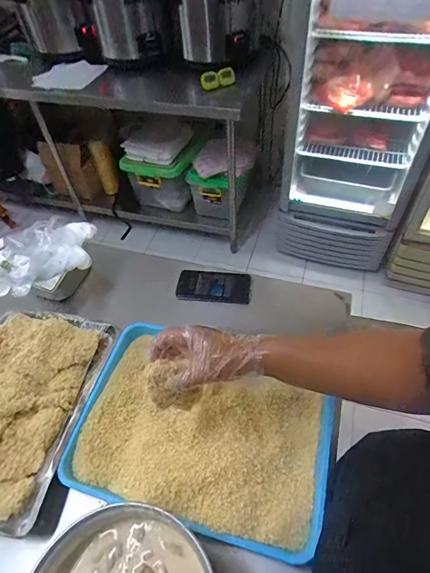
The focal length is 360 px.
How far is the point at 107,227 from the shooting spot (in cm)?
210.9

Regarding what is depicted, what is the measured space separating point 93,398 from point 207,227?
1.394 m

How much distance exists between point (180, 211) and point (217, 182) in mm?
310

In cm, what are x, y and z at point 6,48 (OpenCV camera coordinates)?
(-101.1, -115.4, 173.9)

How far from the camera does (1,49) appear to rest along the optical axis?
1.744 m

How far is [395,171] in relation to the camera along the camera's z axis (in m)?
1.479

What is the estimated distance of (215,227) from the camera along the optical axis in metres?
1.912

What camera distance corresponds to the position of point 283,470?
22.03 inches

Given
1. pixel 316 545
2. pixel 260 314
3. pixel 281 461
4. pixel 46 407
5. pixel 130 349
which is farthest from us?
pixel 260 314

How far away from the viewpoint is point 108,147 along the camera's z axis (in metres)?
1.869

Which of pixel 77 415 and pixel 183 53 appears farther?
pixel 183 53

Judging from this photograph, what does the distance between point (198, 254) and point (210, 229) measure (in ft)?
0.755

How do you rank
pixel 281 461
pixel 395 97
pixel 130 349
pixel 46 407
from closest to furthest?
pixel 281 461 → pixel 46 407 → pixel 130 349 → pixel 395 97

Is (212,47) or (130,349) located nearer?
(130,349)

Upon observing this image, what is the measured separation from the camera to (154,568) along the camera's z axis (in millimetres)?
454

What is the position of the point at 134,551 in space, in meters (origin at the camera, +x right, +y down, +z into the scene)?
(-0.105, 0.345, 0.468)

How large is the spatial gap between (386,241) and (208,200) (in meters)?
0.870

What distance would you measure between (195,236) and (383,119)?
3.440 ft

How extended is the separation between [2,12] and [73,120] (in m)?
0.523

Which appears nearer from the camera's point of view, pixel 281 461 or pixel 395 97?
pixel 281 461

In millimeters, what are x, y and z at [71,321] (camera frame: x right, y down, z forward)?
(-298, 72, 746)

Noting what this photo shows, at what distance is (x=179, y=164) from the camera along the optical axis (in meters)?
1.711

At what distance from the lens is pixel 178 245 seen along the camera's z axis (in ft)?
6.837
